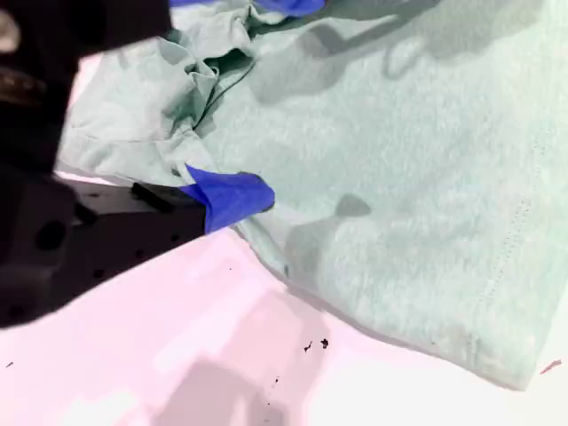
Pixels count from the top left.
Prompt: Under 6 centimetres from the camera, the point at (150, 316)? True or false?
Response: False.

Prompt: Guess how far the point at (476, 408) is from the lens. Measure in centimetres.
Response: 9.8

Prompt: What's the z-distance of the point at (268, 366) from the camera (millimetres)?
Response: 124

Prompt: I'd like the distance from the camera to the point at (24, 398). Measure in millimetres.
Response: 154

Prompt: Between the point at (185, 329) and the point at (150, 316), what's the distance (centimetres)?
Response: 1.8

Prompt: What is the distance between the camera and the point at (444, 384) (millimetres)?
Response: 103

